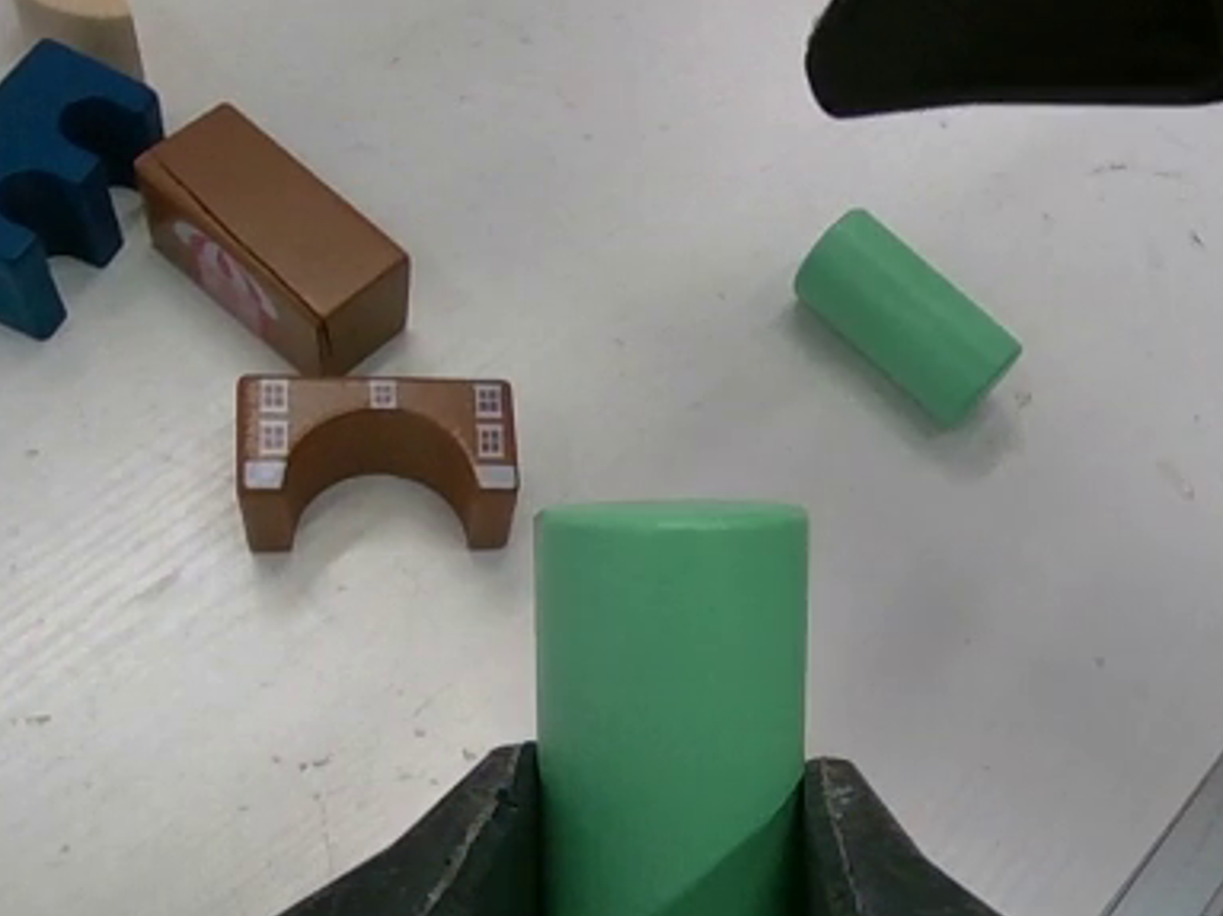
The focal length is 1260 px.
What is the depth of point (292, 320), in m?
0.290
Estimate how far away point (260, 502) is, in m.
0.269
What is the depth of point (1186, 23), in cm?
18.2
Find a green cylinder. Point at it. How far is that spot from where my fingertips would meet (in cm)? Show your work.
Where the fingertips would meet: pixel (678, 785), depth ≈ 14.9 cm
Green cylinder: pixel (665, 601), depth ≈ 12.2 cm
Forward = object depth − fingertip depth = 12.2 − 14.9 = -2.7 cm
Right of the fingertips ≈ 0.0 cm
Down from the fingertips ≈ -2.1 cm
Straight-line distance = √(forward² + right² + down²) = √((-2.7)² + 0.0² + (-2.1)²) = 3.4 cm
